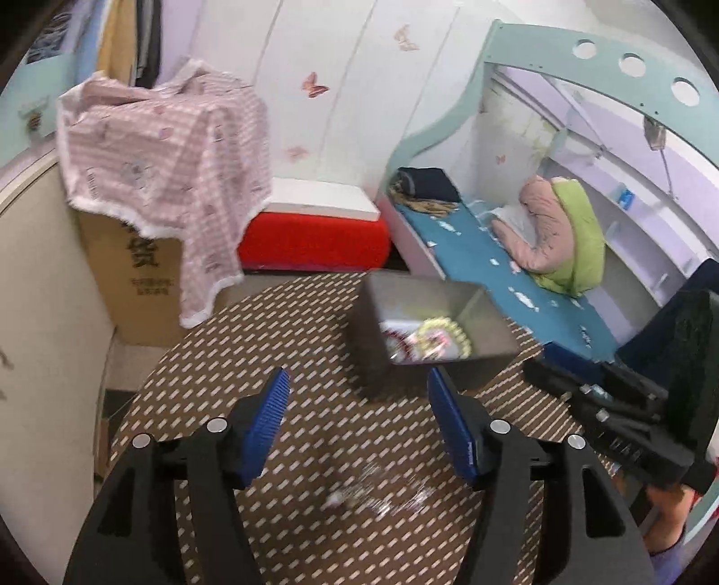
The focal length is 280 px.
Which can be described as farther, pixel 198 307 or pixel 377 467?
pixel 198 307

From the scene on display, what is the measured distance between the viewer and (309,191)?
1.237 meters

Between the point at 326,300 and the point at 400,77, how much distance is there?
134.0 cm

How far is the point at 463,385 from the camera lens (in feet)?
0.817

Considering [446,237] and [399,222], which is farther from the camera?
[399,222]

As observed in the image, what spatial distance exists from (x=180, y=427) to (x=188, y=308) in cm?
56.5

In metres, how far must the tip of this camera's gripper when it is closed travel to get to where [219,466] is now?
0.082

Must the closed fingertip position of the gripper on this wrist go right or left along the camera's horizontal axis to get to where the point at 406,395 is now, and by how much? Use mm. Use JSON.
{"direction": "right", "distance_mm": 41}

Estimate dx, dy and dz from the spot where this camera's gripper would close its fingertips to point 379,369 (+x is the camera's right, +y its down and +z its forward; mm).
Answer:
(14, 15, 68)

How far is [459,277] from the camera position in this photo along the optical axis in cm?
100.3

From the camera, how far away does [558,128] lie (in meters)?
1.333

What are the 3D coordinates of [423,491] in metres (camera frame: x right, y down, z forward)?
(0.050, 0.151, 0.180)

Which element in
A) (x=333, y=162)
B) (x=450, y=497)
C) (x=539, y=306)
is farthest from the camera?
(x=333, y=162)

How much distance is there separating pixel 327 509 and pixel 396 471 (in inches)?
2.46

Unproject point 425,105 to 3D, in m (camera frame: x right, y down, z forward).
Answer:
(0.342, -1.029, 1.174)

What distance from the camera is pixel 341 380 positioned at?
23.7 centimetres

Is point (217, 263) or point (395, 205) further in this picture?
point (395, 205)

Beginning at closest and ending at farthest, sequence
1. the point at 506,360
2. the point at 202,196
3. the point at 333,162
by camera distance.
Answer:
the point at 506,360 < the point at 202,196 < the point at 333,162

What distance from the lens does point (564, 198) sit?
1.118 meters

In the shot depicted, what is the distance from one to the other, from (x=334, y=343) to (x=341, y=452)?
0.347ft

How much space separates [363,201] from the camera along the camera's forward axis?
131.7 cm

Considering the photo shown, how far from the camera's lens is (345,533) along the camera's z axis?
144 mm

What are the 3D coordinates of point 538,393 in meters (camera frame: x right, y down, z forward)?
(0.228, 0.118, 0.292)

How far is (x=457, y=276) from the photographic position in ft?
3.301

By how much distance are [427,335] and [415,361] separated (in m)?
0.116

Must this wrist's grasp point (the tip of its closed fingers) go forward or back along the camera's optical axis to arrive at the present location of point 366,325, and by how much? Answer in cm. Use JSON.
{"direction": "forward", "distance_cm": 9.9}

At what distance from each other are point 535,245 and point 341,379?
55.94 inches
